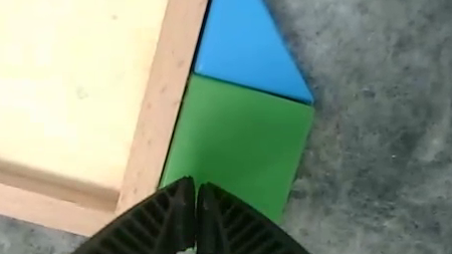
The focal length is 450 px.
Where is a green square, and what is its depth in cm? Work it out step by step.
Location: (235, 142)
Endpoints: (175, 126), (297, 165)
Size in the image = √((297 − 175)² + (165 − 126)²) = 128 px
True size ≈ 3.6 cm
Depth = focal length × true size ÷ size in the image = 450 × 3.6 ÷ 128 = 12.7 cm
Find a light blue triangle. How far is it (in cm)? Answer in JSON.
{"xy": [241, 33], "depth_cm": 12.0}
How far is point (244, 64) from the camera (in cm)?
12.2
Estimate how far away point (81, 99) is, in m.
0.130
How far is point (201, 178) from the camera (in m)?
0.127
